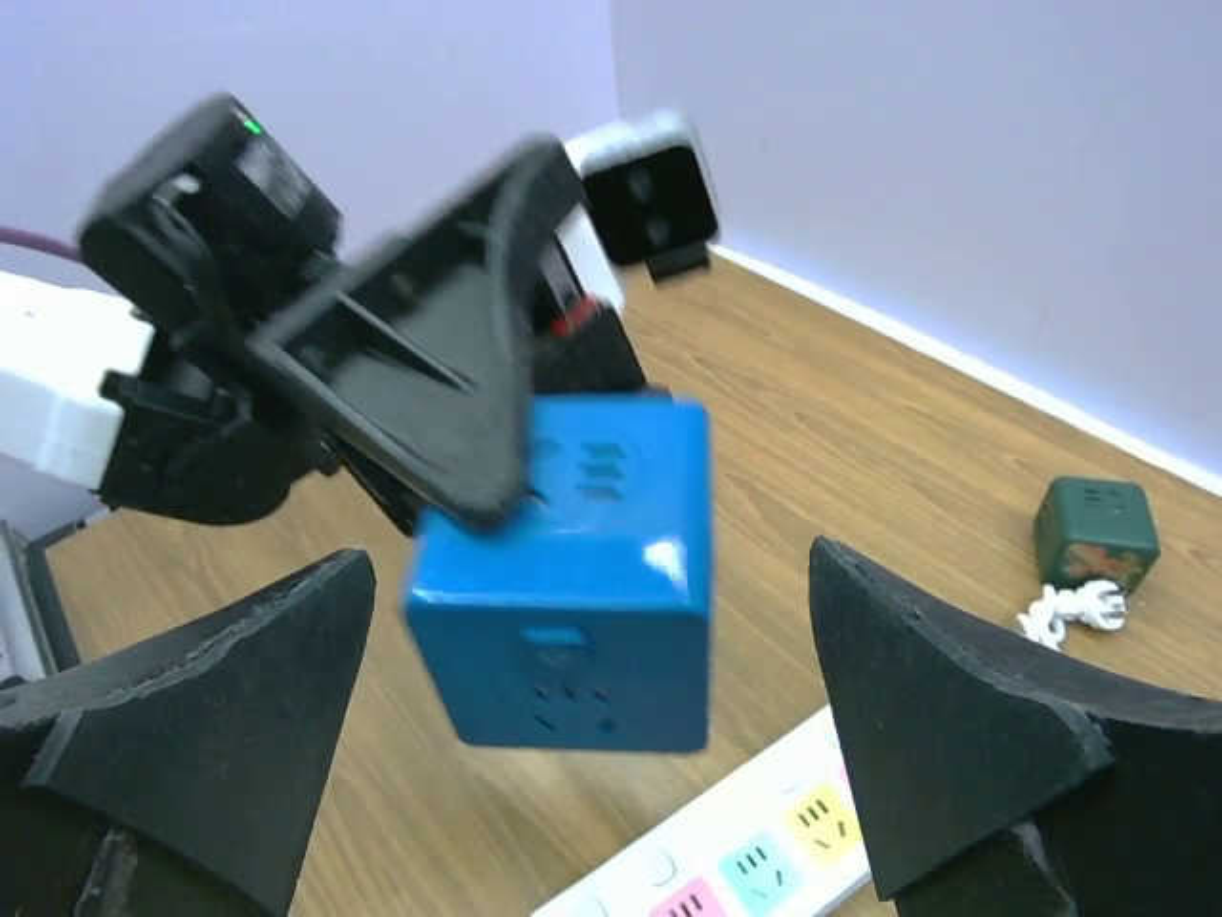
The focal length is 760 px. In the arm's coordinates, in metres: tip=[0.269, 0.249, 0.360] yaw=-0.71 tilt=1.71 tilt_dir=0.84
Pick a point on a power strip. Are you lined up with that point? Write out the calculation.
Power strip: at (766, 845)
Spot straight below the gripper: (588, 561)
Offset right in the picture ≈ 0.053 m
Offset up in the picture ≈ 0.058 m, ignoring height (the point only appears below the landing spot because of the viewpoint)
Picture right, in the arm's axes = (cos(yaw), sin(yaw)) = (cos(-0.71), sin(-0.71)) = (0.758, -0.652)
Picture up, in the arm's axes = (-sin(yaw), cos(yaw)) = (0.652, 0.758)
Move = offset right · picture right + offset up · picture up = 0.053 · (0.758, -0.652) + 0.058 · (0.652, 0.758) = (0.078, 0.009) m
Goal = tip + move = (0.269, 0.249) + (0.078, 0.009) = (0.347, 0.258) m
Length of the move = √(0.078² + 0.009²) = 0.079 m
Lined up (within 0.02 m)? 0.079 ≥ 0.02, so no
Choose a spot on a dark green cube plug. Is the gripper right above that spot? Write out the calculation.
Dark green cube plug: at (1096, 533)
Spot straight below the gripper: (588, 561)
Offset right in the picture ≈ 0.280 m
Offset up in the picture ≈ 0.216 m
Picture right, in the arm's axes = (cos(yaw), sin(yaw)) = (cos(-0.71), sin(-0.71)) = (0.758, -0.652)
Picture up, in the arm's axes = (-sin(yaw), cos(yaw)) = (0.652, 0.758)
Move = offset right · picture right + offset up · picture up = 0.280 · (0.758, -0.652) + 0.216 · (0.652, 0.758) = (0.353, -0.019) m
Goal = tip + move = (0.269, 0.249) + (0.353, -0.019) = (0.622, 0.230) m
Length of the move = √(0.353² + (-0.019)²) = 0.354 m
Lined up (within 0.02 m)? 0.354 ≥ 0.02, so no
